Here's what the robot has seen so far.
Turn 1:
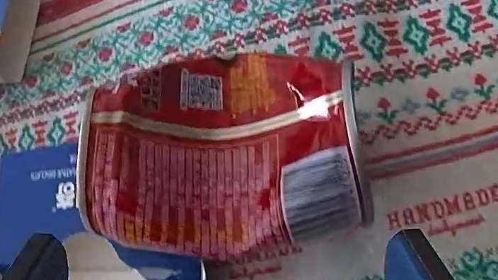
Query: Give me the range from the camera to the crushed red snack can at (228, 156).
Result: From the lens, the crushed red snack can at (228, 156) is about 15.5 centimetres away.
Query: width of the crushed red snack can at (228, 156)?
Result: For the crushed red snack can at (228, 156), the width is 7.6 centimetres.
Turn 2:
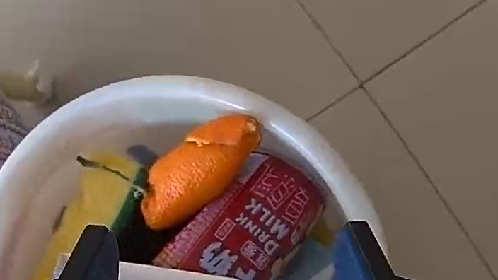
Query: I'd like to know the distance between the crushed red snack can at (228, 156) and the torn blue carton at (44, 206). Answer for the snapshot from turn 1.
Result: Measured in 3D, the distance from the crushed red snack can at (228, 156) to the torn blue carton at (44, 206) is 8.5 centimetres.
